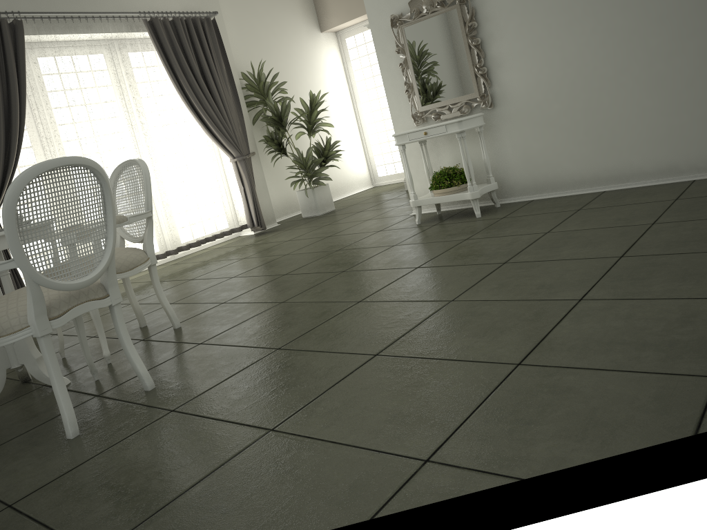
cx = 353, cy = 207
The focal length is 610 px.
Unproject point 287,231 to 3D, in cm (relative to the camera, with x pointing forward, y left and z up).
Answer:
(693, 75, -27)

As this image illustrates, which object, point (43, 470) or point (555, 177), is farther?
point (555, 177)

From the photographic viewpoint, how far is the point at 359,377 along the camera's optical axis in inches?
89.2

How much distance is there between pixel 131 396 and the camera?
267 centimetres

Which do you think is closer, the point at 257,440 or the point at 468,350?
the point at 257,440

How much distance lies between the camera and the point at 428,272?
140 inches

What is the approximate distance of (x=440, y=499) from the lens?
143cm

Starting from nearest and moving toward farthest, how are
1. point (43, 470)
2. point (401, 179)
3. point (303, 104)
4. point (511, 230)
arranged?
point (43, 470) → point (511, 230) → point (303, 104) → point (401, 179)

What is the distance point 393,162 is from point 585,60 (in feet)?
16.4

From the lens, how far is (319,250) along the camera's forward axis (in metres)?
5.19

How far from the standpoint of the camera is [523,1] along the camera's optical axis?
4.77 metres

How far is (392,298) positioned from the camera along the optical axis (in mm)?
3194

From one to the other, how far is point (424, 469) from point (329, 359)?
1.00 m

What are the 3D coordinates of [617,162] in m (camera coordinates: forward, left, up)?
(4.62, -2.00, 0.34)

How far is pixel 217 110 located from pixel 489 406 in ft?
18.6

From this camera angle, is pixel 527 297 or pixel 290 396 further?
pixel 527 297

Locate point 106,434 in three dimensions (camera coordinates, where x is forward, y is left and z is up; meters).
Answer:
(2.31, 0.94, -0.86)

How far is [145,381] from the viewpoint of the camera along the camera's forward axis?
2.68 metres

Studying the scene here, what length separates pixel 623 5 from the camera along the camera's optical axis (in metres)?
4.33

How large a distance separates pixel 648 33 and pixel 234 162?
4499 millimetres

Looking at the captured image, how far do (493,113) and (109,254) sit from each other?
353 cm

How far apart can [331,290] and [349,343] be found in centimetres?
104

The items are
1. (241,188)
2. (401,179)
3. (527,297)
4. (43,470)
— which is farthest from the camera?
(401,179)
